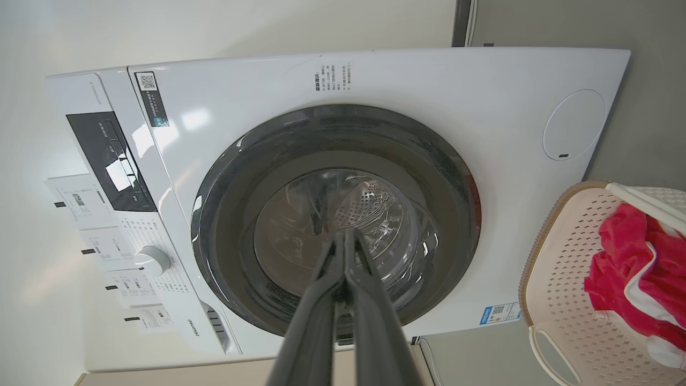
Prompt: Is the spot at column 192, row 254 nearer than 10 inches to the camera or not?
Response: no

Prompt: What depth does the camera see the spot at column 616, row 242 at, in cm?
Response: Looks like 34.0 centimetres.

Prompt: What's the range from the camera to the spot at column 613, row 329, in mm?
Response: The camera is 413 millimetres from the spot at column 613, row 329.

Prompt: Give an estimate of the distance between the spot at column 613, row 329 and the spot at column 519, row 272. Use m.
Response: Looks like 0.166 metres.

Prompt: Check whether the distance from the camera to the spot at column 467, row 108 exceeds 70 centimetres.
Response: no

